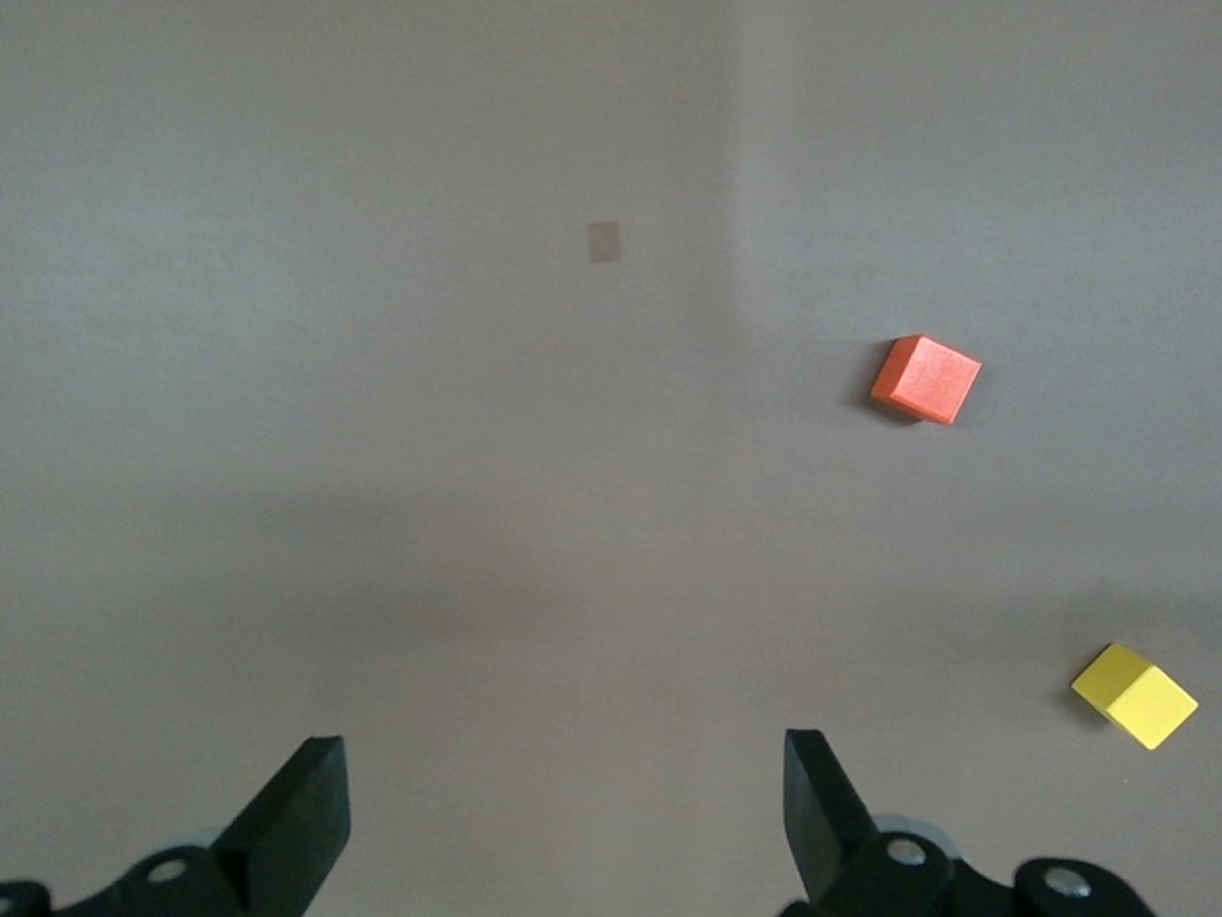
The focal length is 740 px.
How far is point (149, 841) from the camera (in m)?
0.620
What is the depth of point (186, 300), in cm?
56.8
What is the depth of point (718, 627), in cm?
59.3
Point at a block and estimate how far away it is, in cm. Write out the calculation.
Pixel: (1121, 682)
Edge pixels: (1112, 721), (1158, 667)
Span in the image = sqrt((1158 - 1112)^2 + (721 - 667)^2) = 71 px
Actual span: about 5.2 cm
Distance from the camera = focal length * actual span / span in the image = 740 * 5.2 / 71 = 54.2 cm
